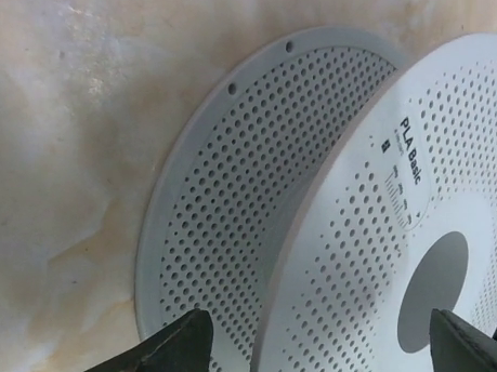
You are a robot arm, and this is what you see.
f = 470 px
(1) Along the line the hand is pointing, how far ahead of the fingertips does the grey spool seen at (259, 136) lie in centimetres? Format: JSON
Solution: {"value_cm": 7.2}
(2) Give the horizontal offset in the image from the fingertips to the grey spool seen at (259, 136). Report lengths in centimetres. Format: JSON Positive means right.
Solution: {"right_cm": -2.4}
